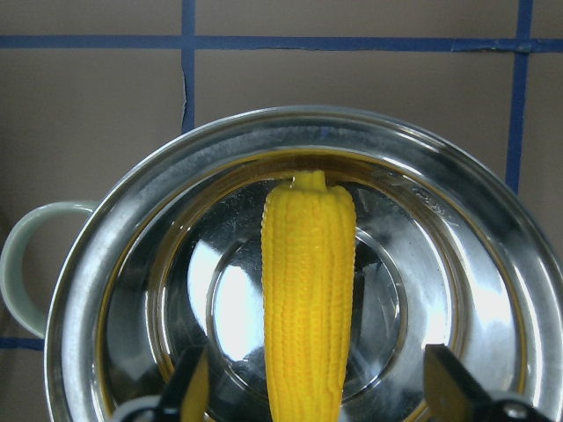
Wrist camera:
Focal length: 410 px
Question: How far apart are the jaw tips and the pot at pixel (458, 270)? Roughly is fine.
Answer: Roughly 114 mm

